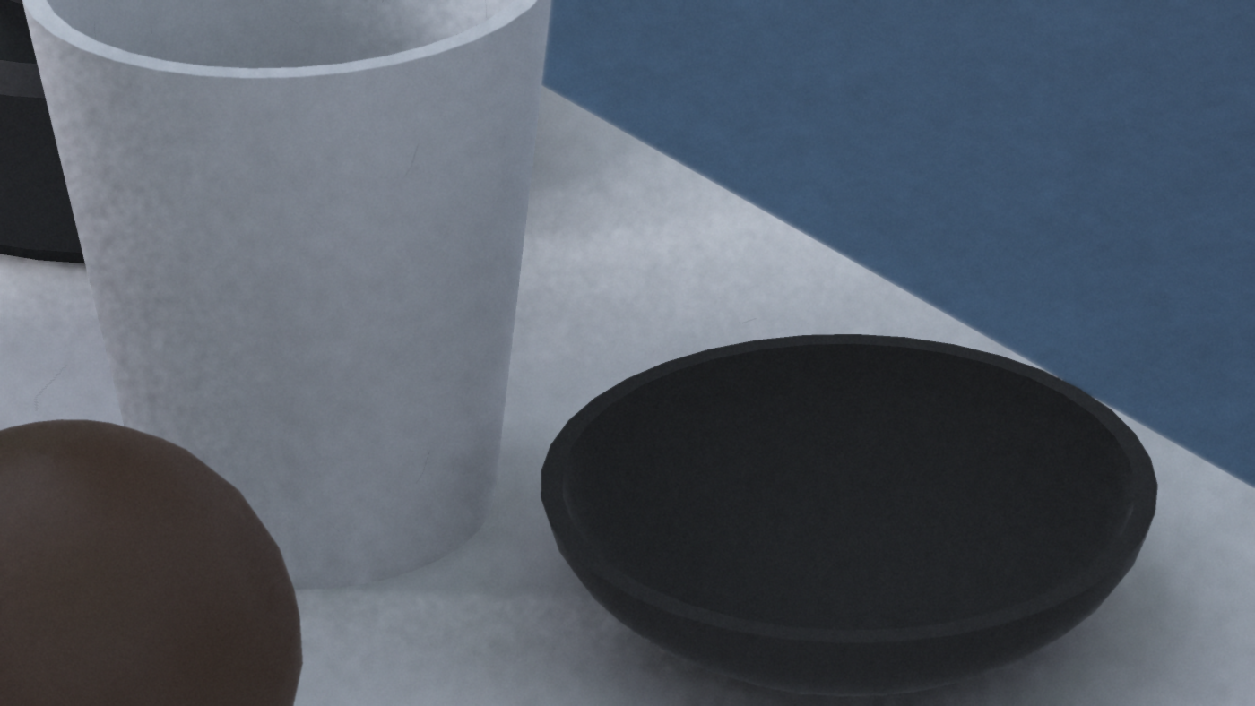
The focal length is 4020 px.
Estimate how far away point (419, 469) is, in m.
0.554
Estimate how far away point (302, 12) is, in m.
0.579
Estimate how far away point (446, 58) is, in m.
0.519
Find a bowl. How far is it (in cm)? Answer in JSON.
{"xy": [848, 510], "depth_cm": 56.9}
